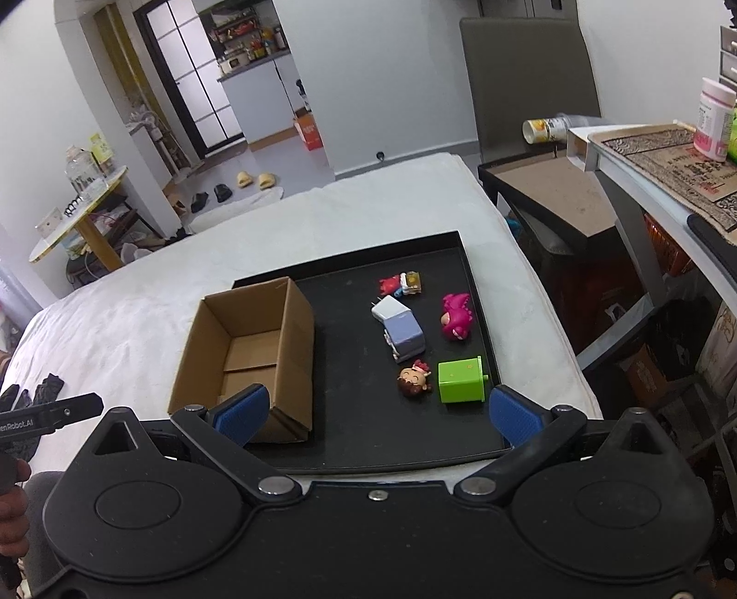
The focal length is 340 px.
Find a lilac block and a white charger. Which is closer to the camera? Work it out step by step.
Lilac block: at (404, 330), depth: about 42.0 cm
White charger: at (386, 308), depth: about 48.1 cm
Comparison: 42.0 < 48.1
Closer to the camera: lilac block
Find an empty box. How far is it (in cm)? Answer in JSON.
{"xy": [295, 350], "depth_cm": 40.3}
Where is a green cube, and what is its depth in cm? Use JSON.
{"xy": [461, 380], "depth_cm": 35.3}
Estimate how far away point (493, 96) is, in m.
0.73
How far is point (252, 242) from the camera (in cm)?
74.7
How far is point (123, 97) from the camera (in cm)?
217.9
